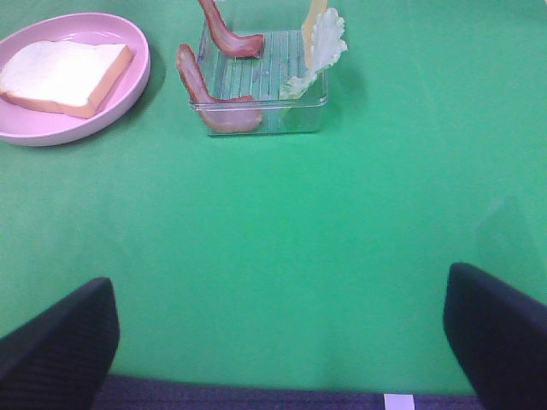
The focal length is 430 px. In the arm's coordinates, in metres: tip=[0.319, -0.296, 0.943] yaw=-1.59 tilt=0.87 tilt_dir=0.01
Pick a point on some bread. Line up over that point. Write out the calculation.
Bread: pixel (65, 76)
Spot straight below the gripper: (277, 377)
Gap right in the picture ~ -0.228 m
Gap up in the picture ~ 0.310 m
Picture right, in the arm's axes = (cos(yaw), sin(yaw)) = (cos(-1.59), sin(-1.59)) = (-0.019, -1.000)
Picture up, in the arm's axes = (-sin(yaw), cos(yaw)) = (1.000, -0.019)
Move = gap right * picture right + gap up * picture up = -0.228 * (-0.019, -1.000) + 0.310 * (1.000, -0.019) = (0.314, 0.222) m
Target = tip + move = (0.319, -0.296) + (0.314, 0.222) = (0.633, -0.074) m
Distance to move = sqrt(0.314**2 + 0.222**2) = 0.385 m
Lined up before the move (within 0.02 m)? 0.385 >= 0.02, so no
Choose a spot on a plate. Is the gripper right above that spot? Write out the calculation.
Plate: pixel (23, 127)
Spot straight below the gripper: (277, 377)
Gap right in the picture ~ -0.268 m
Gap up in the picture ~ 0.253 m
Picture right, in the arm's axes = (cos(yaw), sin(yaw)) = (cos(-1.59), sin(-1.59)) = (-0.019, -1.000)
Picture up, in the arm's axes = (-sin(yaw), cos(yaw)) = (1.000, -0.019)
Move = gap right * picture right + gap up * picture up = -0.268 * (-0.019, -1.000) + 0.253 * (1.000, -0.019) = (0.258, 0.263) m
Target = tip + move = (0.319, -0.296) + (0.258, 0.263) = (0.577, -0.033) m
Distance to move = sqrt(0.258**2 + 0.263**2) = 0.368 m
Lined up (within 0.02 m)? 0.368 >= 0.02, so no
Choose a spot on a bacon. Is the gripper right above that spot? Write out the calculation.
Bacon: pixel (236, 46)
Spot straight below the gripper: (277, 377)
Gap right in the picture ~ -0.043 m
Gap up in the picture ~ 0.362 m
Picture right, in the arm's axes = (cos(yaw), sin(yaw)) = (cos(-1.59), sin(-1.59)) = (-0.019, -1.000)
Picture up, in the arm's axes = (-sin(yaw), cos(yaw)) = (1.000, -0.019)
Move = gap right * picture right + gap up * picture up = -0.043 * (-0.019, -1.000) + 0.362 * (1.000, -0.019) = (0.363, 0.036) m
Target = tip + move = (0.319, -0.296) + (0.363, 0.036) = (0.682, -0.260) m
Distance to move = sqrt(0.363**2 + 0.036**2) = 0.365 m
Lined up (within 0.02 m)? 0.365 >= 0.02, so no
